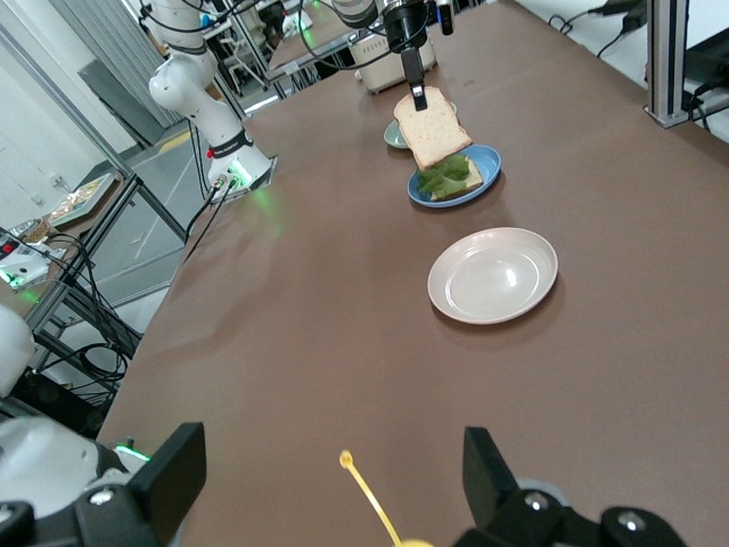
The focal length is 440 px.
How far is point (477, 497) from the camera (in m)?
0.13
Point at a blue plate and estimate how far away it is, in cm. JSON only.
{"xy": [484, 156], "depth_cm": 91.9}
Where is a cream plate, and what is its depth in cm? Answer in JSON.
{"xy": [494, 274], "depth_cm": 69.5}
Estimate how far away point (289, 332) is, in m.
0.82
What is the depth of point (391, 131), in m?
1.18
